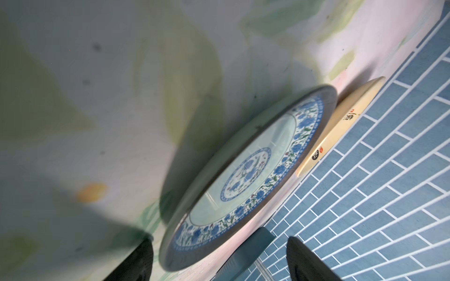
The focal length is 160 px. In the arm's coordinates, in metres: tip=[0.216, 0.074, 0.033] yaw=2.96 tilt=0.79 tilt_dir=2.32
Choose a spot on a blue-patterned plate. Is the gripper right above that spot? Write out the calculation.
Blue-patterned plate: pixel (228, 179)
Where the gripper would land: (198, 207)
Error right in the image ≈ 0.025 m
Error up in the image ≈ 0.010 m
Image right, in the arm's axes = (cos(yaw), sin(yaw)) = (cos(2.96), sin(2.96)) = (-0.984, 0.181)
Image up, in the arm's axes = (-sin(yaw), cos(yaw)) = (-0.181, -0.984)
Move = error right · image right + error up · image up = 0.025 · (-0.984, 0.181) + 0.010 · (-0.181, -0.984) = (-0.026, -0.005) m
Target = tip + move = (0.216, 0.074) + (-0.026, -0.005) = (0.190, 0.069) m
Distance to move = √((-0.026)² + (-0.005)²) = 0.026 m
Lined up (within 0.02 m)? 0.026 ≥ 0.02, so no
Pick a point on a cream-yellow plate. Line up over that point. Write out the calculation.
Cream-yellow plate: pixel (350, 107)
Where the gripper would land: (198, 207)
Error right in the image ≈ 0.199 m
Error up in the image ≈ -0.009 m, ignoring height (the point only appears above the landing spot because of the viewpoint)
Image right, in the arm's axes = (cos(yaw), sin(yaw)) = (cos(2.96), sin(2.96)) = (-0.984, 0.181)
Image up, in the arm's axes = (-sin(yaw), cos(yaw)) = (-0.181, -0.984)
Move = error right · image right + error up · image up = 0.199 · (-0.984, 0.181) + (-0.009) · (-0.181, -0.984) = (-0.194, 0.045) m
Target = tip + move = (0.216, 0.074) + (-0.194, 0.045) = (0.022, 0.119) m
Distance to move = √((-0.194)² + 0.045²) = 0.199 m
Already lined up (within 0.02 m)? 0.199 ≥ 0.02, so no
